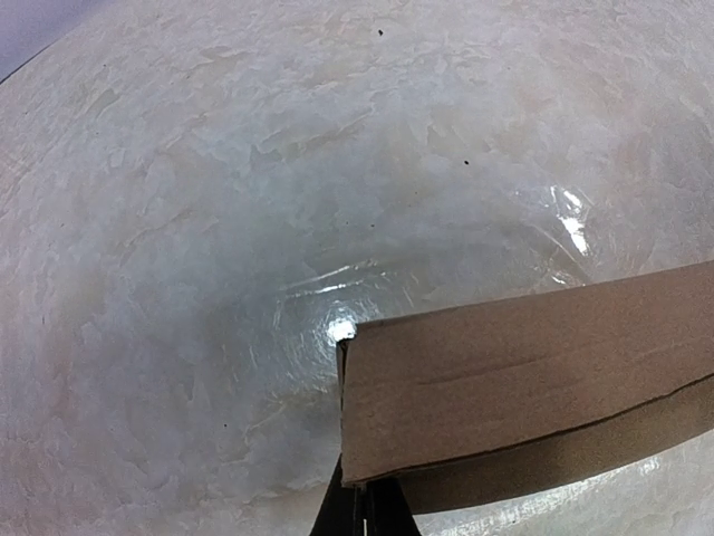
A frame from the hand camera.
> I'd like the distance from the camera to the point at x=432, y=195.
21.3 cm
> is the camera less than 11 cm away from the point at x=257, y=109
No
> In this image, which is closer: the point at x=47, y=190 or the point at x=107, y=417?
The point at x=107, y=417
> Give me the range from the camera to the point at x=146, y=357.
20.6 cm
